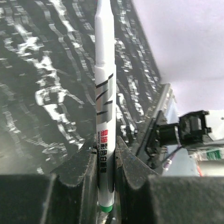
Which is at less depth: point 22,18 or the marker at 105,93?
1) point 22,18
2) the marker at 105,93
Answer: 2)
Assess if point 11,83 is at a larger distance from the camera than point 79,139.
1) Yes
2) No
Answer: 2)
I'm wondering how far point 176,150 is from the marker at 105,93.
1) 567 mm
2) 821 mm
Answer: 1)
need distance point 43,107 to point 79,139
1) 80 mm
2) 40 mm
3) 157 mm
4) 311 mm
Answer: 1)
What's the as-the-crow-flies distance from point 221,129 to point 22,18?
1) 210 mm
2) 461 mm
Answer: 2)
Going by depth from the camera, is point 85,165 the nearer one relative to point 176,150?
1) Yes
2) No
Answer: 1)
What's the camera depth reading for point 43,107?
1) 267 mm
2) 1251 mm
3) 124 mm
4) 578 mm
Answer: 1)
